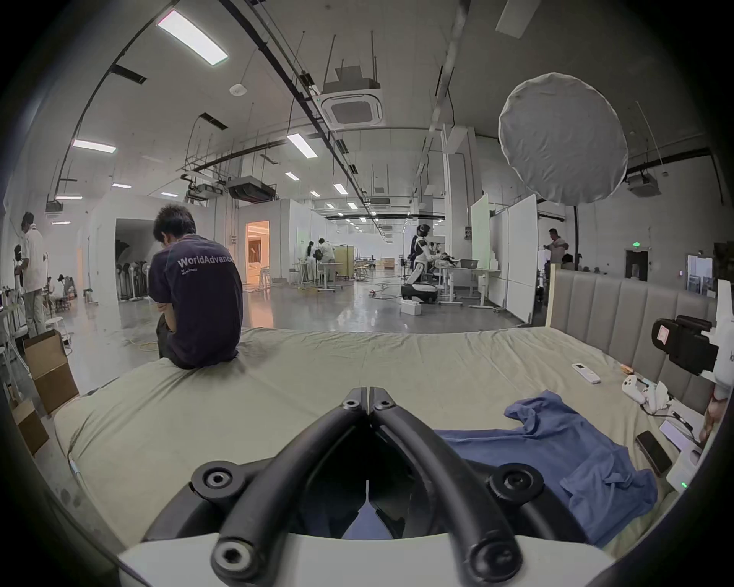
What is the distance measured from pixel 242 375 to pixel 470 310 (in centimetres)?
367.2

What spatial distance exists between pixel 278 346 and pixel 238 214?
798.3cm

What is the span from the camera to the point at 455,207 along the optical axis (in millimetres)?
5469

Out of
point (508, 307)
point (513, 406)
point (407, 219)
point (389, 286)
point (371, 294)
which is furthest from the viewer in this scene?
point (407, 219)

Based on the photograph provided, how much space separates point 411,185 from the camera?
23.933 ft

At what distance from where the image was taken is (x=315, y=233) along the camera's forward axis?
7380 mm

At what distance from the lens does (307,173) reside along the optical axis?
22.858 ft

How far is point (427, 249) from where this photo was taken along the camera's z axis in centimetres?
407.1

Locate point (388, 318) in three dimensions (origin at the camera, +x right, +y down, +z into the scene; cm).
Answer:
(31.0, 35.4, 319.8)

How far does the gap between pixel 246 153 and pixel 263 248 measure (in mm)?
3484

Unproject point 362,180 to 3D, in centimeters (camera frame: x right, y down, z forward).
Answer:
(-16.2, -433.4, 758.8)

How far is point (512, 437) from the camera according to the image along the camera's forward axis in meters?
0.344

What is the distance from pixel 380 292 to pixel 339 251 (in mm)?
2531

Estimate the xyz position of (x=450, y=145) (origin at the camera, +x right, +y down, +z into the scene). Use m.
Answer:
(1.850, -3.319, 3.881)

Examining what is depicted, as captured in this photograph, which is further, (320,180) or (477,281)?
(320,180)

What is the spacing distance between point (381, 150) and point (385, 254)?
3633 mm

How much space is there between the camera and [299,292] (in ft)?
18.298

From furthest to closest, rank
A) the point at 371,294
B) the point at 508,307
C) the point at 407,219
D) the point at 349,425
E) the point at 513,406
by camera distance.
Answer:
the point at 407,219 > the point at 371,294 > the point at 508,307 > the point at 513,406 > the point at 349,425

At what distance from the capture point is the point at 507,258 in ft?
10.437

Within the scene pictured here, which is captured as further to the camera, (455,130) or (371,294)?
(371,294)

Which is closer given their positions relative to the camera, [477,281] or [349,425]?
[349,425]

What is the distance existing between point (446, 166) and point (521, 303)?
4850mm

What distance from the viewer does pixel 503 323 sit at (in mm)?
2715
